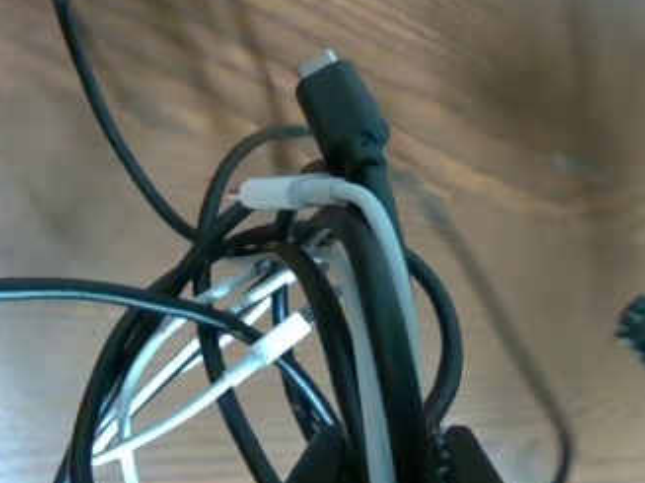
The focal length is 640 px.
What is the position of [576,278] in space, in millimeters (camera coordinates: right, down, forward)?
(209, 31, 507)

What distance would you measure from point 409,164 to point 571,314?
238mm

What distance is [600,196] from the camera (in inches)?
19.71

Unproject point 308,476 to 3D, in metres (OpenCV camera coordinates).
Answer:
(-0.001, 0.027, 0.075)

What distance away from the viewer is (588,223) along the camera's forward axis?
1.636 ft

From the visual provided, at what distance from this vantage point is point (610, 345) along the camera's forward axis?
57.1 centimetres

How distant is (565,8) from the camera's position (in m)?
0.421

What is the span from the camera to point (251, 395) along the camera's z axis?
0.333m

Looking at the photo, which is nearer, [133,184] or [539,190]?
[133,184]

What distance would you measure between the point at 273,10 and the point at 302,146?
0.064 metres

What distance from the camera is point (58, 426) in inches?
10.93

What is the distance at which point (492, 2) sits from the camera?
1.239 ft

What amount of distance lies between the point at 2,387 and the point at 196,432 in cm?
9.1

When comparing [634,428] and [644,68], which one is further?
[634,428]

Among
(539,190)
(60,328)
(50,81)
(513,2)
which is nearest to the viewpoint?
(50,81)

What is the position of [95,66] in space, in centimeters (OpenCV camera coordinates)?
(-8.6, -6.7, 25.5)

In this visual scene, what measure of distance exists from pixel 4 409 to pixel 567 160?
1.264 feet

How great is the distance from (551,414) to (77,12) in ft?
1.518

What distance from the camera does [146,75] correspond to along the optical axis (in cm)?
26.8

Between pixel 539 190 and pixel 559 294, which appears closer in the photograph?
pixel 539 190

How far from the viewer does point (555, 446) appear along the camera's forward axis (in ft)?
1.788

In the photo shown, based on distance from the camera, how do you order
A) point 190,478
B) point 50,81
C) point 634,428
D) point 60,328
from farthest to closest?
point 634,428, point 190,478, point 60,328, point 50,81

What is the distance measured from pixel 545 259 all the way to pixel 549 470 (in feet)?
0.673
